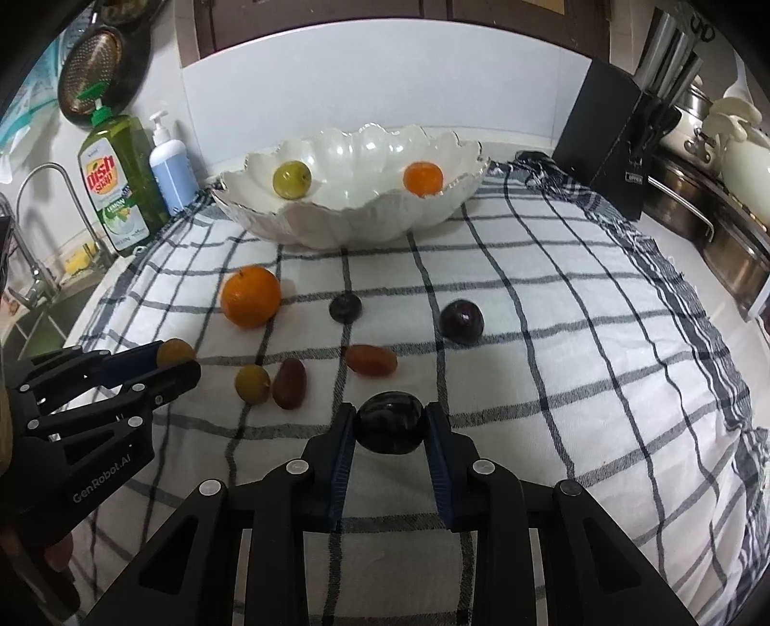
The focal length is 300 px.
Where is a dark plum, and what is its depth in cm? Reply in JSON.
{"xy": [389, 429], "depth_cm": 10.5}
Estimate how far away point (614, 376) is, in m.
0.159
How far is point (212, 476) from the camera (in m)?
0.132
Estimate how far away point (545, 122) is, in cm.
36.8
